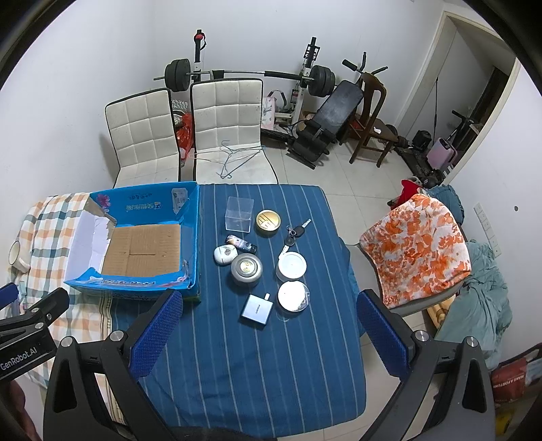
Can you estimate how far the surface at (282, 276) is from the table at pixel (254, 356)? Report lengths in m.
It comes to 0.194 m.
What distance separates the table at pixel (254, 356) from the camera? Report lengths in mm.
391 mm, roughly.
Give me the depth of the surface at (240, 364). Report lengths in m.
About 0.378 m from the camera.
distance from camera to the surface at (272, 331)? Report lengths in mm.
About 425 mm from the camera.
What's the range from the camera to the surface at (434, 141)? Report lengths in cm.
231.7 cm or so.
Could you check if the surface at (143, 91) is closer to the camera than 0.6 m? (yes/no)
no
